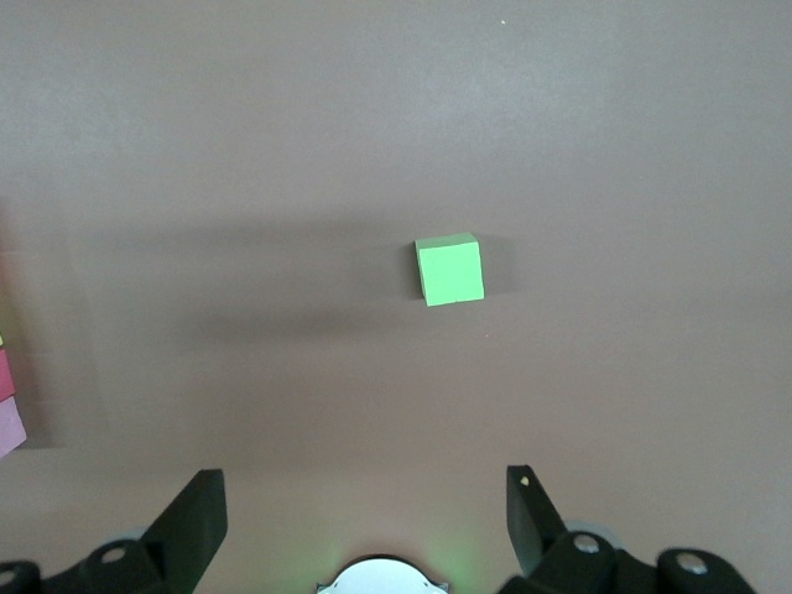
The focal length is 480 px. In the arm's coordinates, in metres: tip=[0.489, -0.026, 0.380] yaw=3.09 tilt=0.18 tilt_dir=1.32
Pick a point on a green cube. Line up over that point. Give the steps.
Green cube: pixel (449, 260)
Where the gripper would land: (397, 253)
Error right in the image ≈ 0.053 m
Error up in the image ≈ 0.004 m
Image right, in the arm's axes = (cos(yaw), sin(yaw)) = (cos(3.09), sin(3.09)) = (-0.999, 0.052)
Image up, in the arm's axes = (-sin(yaw), cos(yaw)) = (-0.052, -0.999)
Move = error right × image right + error up × image up = 0.053 × (-0.999, 0.052) + 0.004 × (-0.052, -0.999) = (-0.053, -0.001) m
Goal = tip + move = (0.489, -0.026) + (-0.053, -0.001) = (0.436, -0.027) m
Length of the move = √((-0.053)² + (-0.001)²) = 0.053 m
Lined up to begin with (within 0.02 m)? 0.053 ≥ 0.02, so no
